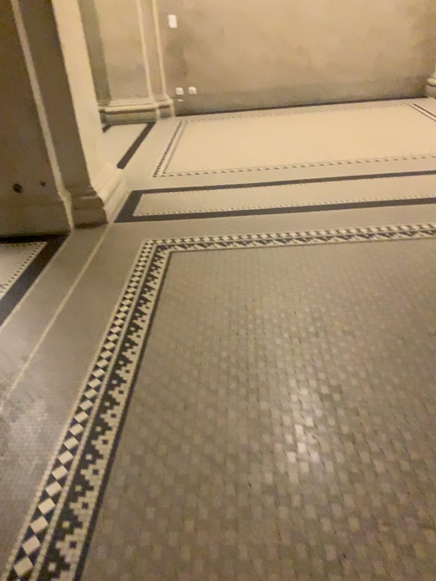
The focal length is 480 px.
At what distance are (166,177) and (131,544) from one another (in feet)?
11.1

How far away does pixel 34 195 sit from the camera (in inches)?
131

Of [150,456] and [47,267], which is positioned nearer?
[150,456]

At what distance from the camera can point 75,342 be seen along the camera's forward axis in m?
2.21

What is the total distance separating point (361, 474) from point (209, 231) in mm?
2003

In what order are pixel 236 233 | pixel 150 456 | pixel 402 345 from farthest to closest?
pixel 236 233 → pixel 402 345 → pixel 150 456

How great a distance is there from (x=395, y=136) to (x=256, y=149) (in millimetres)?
1403

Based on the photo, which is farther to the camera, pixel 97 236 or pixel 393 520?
pixel 97 236

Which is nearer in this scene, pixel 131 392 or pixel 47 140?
pixel 131 392

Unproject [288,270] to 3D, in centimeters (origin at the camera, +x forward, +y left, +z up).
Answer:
(266, -39, 8)

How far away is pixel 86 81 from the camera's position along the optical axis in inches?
137

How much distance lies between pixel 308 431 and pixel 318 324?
646 millimetres

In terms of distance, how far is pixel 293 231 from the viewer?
122 inches

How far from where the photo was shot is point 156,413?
1784 millimetres

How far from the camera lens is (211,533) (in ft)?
4.45

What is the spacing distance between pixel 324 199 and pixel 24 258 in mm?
2120

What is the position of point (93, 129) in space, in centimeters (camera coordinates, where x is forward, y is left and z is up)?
(361, 93, 116)

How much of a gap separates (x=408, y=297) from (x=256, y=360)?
0.87 metres

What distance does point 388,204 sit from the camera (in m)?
3.38

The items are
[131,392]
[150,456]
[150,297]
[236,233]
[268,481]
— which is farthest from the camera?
[236,233]

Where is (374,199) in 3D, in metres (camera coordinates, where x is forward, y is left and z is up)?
(3.46, -1.14, 0.61)

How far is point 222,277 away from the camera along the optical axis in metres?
2.64

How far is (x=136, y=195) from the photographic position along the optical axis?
3936mm
